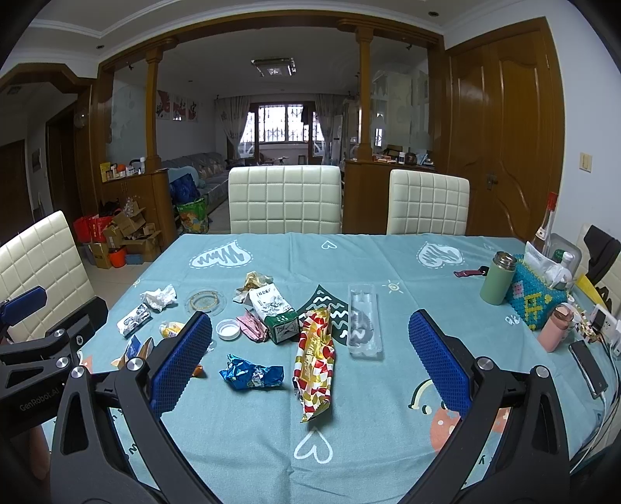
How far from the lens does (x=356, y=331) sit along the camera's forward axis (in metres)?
0.38

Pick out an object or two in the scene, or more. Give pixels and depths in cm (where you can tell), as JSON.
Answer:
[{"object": "red-yellow snack wrapper", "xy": [315, 363], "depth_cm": 30.6}, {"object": "phone", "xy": [588, 366]}, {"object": "green flask", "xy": [498, 282], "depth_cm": 39.8}, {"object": "pink bottle", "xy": [557, 328]}, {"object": "blue foil wrapper", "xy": [250, 374], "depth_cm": 27.0}, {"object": "clear plastic tray", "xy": [363, 320]}]

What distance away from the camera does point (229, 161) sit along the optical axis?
5.32 metres

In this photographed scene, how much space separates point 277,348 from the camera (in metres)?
0.35

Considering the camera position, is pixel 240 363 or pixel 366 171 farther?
pixel 366 171

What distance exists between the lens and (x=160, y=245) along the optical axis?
2.21 m

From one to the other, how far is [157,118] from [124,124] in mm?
1221

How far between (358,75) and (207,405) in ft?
16.23

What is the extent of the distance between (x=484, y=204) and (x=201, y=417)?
1.95 meters

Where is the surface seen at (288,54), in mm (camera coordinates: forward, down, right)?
(2813, -3022, -333)

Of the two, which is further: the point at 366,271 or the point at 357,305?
the point at 366,271

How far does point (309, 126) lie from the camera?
198.56 inches

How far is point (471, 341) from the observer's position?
0.33 m

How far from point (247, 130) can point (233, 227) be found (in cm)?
516.8

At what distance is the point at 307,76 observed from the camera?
12.557ft

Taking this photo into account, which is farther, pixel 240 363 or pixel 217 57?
pixel 217 57

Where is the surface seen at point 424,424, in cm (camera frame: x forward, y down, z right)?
(21.4, 22.1, 14.4)

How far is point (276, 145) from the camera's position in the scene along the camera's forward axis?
5111mm
